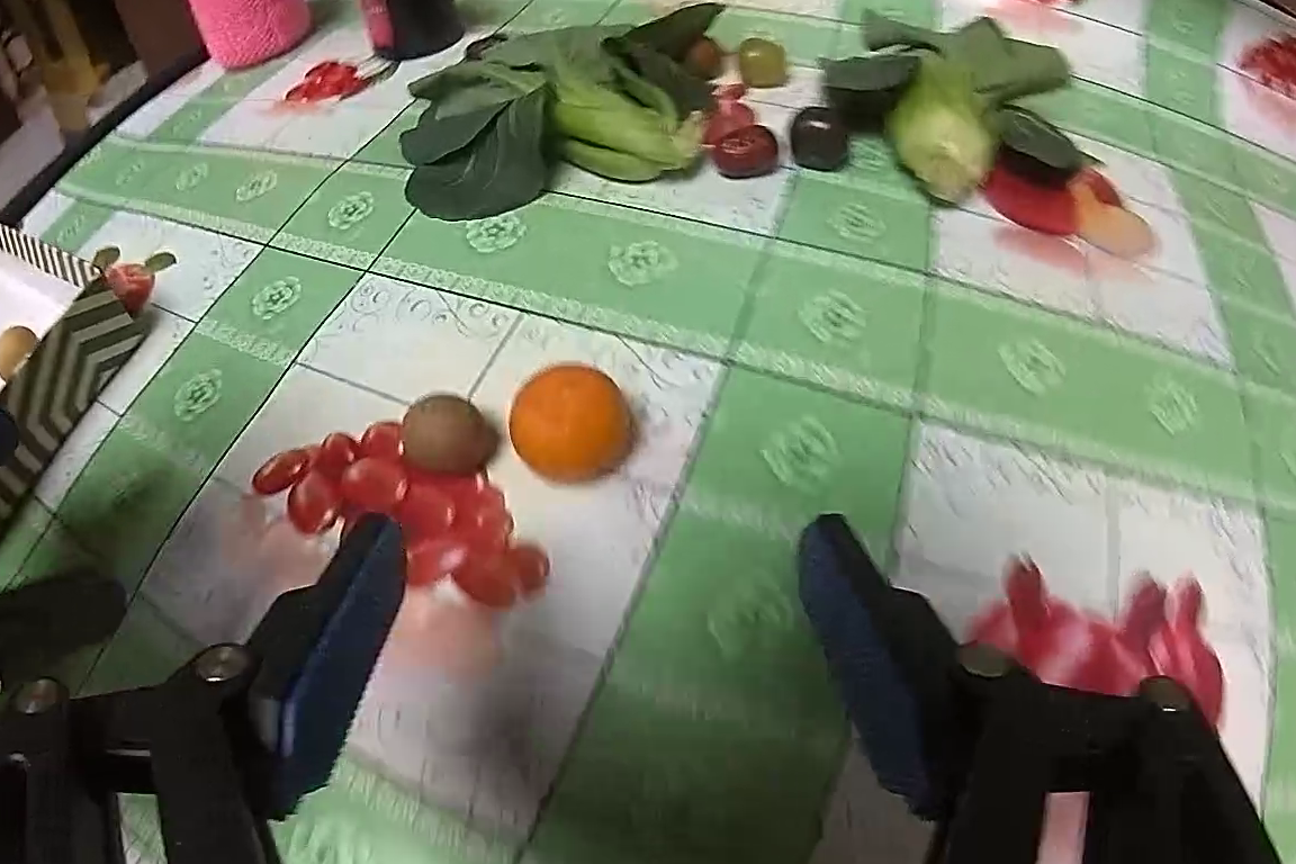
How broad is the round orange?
32 mm
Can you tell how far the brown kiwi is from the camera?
176 mm
